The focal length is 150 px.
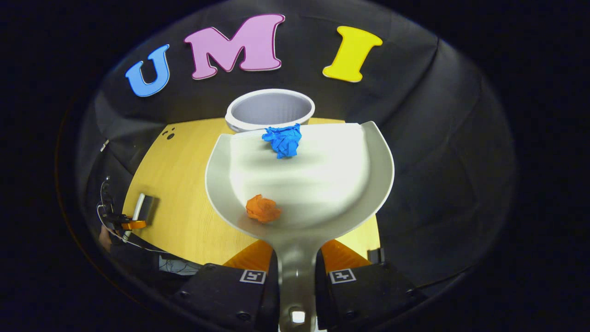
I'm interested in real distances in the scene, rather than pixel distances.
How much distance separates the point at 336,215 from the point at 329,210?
10mm

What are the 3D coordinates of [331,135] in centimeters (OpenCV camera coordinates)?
(4.5, -4.9, 17.6)

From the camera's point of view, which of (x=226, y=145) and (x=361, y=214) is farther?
(x=226, y=145)

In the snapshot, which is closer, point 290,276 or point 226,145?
point 290,276

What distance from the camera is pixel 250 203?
150 millimetres

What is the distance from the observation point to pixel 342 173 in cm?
15.8

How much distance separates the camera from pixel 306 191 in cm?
15.5

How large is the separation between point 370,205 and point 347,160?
66mm

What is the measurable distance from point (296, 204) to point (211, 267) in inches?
4.25

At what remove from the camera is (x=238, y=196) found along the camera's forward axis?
0.159 metres

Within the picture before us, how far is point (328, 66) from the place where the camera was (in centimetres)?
36.9

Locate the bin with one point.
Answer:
(269, 110)

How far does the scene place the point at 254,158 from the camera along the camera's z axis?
0.176m

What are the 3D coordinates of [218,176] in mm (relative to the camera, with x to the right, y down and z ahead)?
(-89, 9, 152)

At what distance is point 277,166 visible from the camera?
0.171 metres

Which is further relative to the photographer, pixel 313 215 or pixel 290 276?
pixel 313 215

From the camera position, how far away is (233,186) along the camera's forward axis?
0.537 ft

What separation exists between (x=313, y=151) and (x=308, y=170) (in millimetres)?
28
